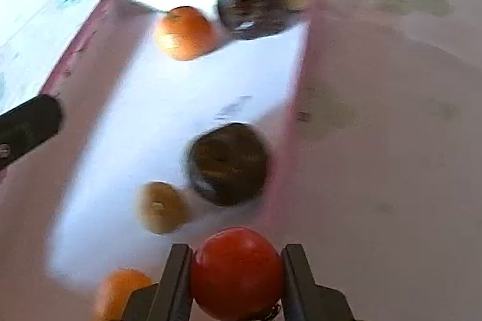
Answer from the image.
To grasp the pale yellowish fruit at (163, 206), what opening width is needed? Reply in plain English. To fit around the pale yellowish fruit at (163, 206), the fingers should spread 0.026 meters.
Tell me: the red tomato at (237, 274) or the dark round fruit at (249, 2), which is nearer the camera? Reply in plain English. Looking at the red tomato at (237, 274) and the dark round fruit at (249, 2), the camera sits closer to the red tomato.
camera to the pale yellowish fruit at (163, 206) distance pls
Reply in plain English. The z-distance from the camera to the pale yellowish fruit at (163, 206) is 0.190 meters.
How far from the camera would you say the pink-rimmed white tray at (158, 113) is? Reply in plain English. The depth of the pink-rimmed white tray at (158, 113) is 0.256 meters.
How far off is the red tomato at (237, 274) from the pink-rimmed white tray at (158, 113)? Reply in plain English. A straight line from the pink-rimmed white tray at (158, 113) to the red tomato at (237, 274) would be 0.172 meters long.
